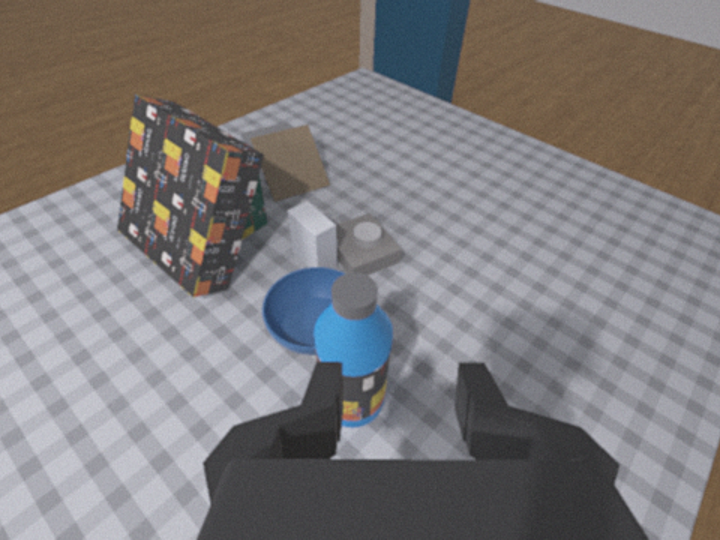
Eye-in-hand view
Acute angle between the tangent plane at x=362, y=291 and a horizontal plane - 0°
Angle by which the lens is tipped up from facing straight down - 43°
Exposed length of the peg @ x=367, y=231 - 12 mm
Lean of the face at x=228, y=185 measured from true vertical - 0°
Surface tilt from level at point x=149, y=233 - 61°
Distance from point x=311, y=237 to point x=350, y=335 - 187 mm
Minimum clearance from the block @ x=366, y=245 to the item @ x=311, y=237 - 6 mm
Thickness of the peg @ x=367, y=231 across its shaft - 32 mm
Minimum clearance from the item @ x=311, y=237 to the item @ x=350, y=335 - 121 mm
